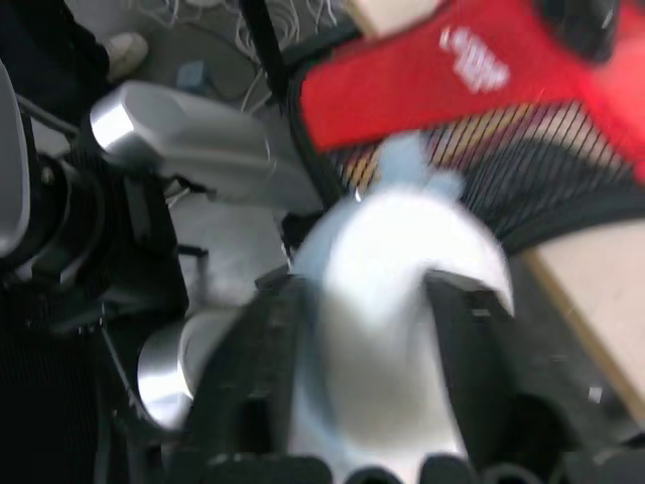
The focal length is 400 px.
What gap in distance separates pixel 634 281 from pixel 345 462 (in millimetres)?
159

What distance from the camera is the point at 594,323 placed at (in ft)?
0.564

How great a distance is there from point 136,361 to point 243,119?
10.57 inches

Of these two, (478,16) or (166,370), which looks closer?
(478,16)

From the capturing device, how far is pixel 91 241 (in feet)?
0.851

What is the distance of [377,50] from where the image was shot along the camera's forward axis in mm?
200

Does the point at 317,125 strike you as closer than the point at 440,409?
No

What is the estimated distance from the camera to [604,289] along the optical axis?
0.573 ft

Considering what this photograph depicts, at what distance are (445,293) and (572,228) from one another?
12.4cm

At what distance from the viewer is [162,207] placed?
0.313m

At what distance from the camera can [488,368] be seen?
0.227 ft

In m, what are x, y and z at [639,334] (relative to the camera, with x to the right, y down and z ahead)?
(0.138, 0.040, 0.168)

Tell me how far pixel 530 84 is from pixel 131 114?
294mm

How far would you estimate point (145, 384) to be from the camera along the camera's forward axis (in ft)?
0.912

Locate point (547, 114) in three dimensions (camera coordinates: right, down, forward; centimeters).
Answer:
(10.9, -6.0, 18.5)

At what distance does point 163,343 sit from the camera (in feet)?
0.951

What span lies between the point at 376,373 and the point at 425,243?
0.036 m

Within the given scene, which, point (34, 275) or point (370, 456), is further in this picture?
point (34, 275)

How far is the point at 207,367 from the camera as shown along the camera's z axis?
0.228 ft

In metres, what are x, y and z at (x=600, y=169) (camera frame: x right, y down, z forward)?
(0.128, -0.033, 0.178)

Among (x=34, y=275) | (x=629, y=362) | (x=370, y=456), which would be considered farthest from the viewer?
(x=34, y=275)

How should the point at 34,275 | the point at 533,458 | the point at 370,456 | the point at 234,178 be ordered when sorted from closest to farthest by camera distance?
the point at 533,458
the point at 370,456
the point at 34,275
the point at 234,178

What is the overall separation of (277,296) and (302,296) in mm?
10
